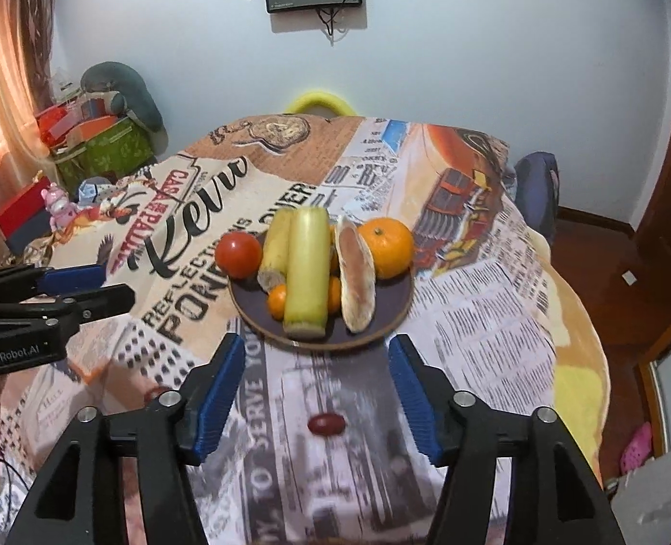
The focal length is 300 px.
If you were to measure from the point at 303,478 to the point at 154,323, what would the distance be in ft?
0.717

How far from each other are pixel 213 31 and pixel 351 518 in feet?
5.325

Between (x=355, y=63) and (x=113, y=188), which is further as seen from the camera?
(x=355, y=63)

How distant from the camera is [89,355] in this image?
9.14 inches

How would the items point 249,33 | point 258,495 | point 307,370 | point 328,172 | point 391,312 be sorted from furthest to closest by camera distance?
1. point 249,33
2. point 328,172
3. point 391,312
4. point 307,370
5. point 258,495

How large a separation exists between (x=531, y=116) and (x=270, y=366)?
1522mm

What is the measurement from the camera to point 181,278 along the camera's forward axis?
0.319 meters

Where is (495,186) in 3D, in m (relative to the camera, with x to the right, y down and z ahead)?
(0.284, -0.149, 0.457)

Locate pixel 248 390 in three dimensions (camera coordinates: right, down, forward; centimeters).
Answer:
(-7.1, 10.0, 22.9)

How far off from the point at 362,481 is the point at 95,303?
215 mm

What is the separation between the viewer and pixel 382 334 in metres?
0.276

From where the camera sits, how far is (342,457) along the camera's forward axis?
19.6cm

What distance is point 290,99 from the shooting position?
3.949ft

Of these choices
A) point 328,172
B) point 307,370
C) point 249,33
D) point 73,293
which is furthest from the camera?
point 249,33

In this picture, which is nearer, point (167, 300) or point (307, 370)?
point (307, 370)

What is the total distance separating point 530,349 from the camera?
24.6 cm

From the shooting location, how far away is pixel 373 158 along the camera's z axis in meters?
0.504

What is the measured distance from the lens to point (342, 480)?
18.1 centimetres

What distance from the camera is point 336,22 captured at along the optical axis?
92.2 centimetres

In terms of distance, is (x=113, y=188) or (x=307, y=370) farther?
(x=113, y=188)

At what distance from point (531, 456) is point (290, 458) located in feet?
0.612

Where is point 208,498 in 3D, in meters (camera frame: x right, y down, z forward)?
(-0.087, 0.164, 0.154)

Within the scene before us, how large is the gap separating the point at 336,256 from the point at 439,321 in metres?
0.120
